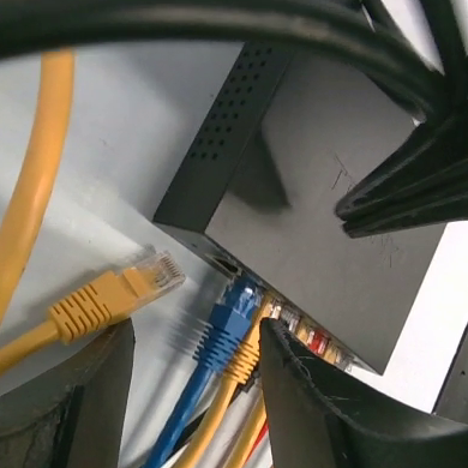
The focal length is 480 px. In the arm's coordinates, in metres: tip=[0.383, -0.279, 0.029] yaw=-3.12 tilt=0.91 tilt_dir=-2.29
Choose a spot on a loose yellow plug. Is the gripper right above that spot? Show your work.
Loose yellow plug: pixel (125, 291)
Going straight down, the gripper lands at: (149, 301)
Error right in the picture: about -0.016 m
Error up in the picture: about 0.010 m
Picture right, in the arm's axes = (cos(yaw), sin(yaw)) = (cos(-3.12), sin(-3.12)) = (-1.000, -0.022)
Picture up, in the arm's axes = (-sin(yaw), cos(yaw)) = (0.022, -1.000)
Move = error right * picture right + error up * picture up = -0.016 * (-1.000, -0.022) + 0.010 * (0.022, -1.000) = (0.016, -0.010) m
New position = tip + move = (0.383, -0.279) + (0.016, -0.010) = (0.399, -0.289) m
Distance to move = sqrt(0.016^2 + (-0.010)^2) = 0.019 m
Lined up (within 0.02 m)? 0.019 < 0.02, so yes
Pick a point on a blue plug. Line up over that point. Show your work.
Blue plug: pixel (231, 312)
Going straight down, the gripper lands at: (149, 301)
Error right in the picture: about 0.024 m
Error up in the picture: about -0.006 m
Picture right, in the arm's axes = (cos(yaw), sin(yaw)) = (cos(-3.12), sin(-3.12)) = (-1.000, -0.022)
Picture up, in the arm's axes = (-sin(yaw), cos(yaw)) = (0.022, -1.000)
Move = error right * picture right + error up * picture up = 0.024 * (-1.000, -0.022) + (-0.006) * (0.022, -1.000) = (-0.024, 0.005) m
New position = tip + move = (0.383, -0.279) + (-0.024, 0.005) = (0.359, -0.274) m
Distance to move = sqrt((-0.024)^2 + 0.005^2) = 0.025 m
Lined up before moving (within 0.02 m)? 0.025 >= 0.02, so no
